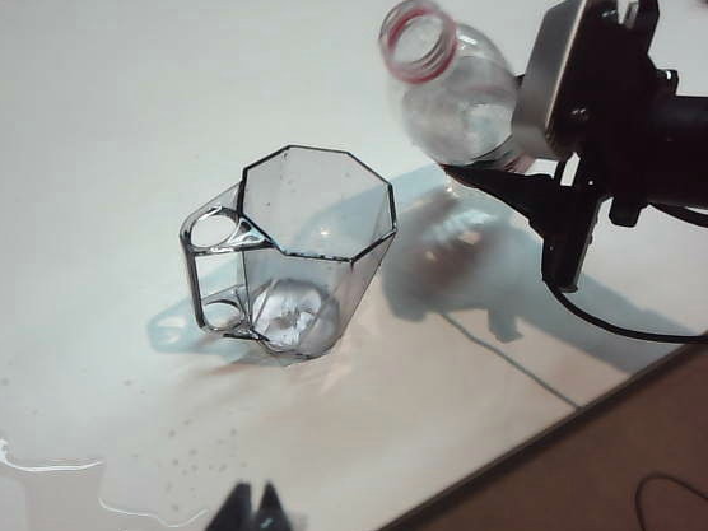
Operator: If the gripper were to line up with the bottle, would it shift left or right?
Robot: Right, as far as I can tell.
Operator: I need the distance between the fingertips and the mug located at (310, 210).
Robot: Approximately 24.0 centimeters.
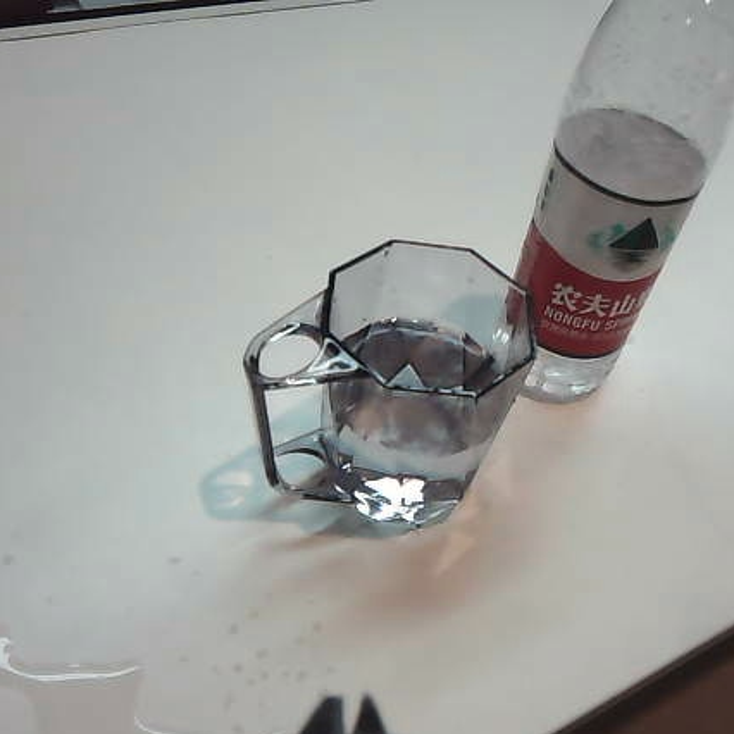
Operator: If the gripper were to line up with the bottle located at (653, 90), would it shift left or right?
Robot: Right, as far as I can tell.
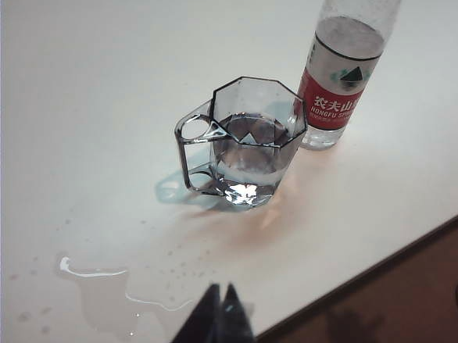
Operator: If the gripper were to line up with the bottle located at (358, 12), would it shift left or right?
Robot: Right, as far as I can tell.
